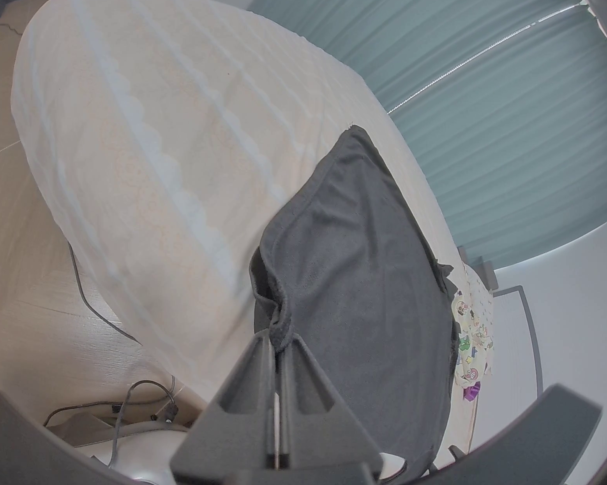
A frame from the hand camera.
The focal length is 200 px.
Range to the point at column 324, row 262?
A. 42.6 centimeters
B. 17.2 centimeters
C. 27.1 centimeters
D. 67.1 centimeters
B
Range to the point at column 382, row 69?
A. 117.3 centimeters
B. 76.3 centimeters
A
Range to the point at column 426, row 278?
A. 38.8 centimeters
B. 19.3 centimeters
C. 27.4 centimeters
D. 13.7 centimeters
A
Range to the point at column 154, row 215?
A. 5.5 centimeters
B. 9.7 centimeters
B
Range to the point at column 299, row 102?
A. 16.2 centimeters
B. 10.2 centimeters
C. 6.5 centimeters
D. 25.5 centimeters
D
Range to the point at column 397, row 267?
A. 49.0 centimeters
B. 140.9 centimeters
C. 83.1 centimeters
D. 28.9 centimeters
D
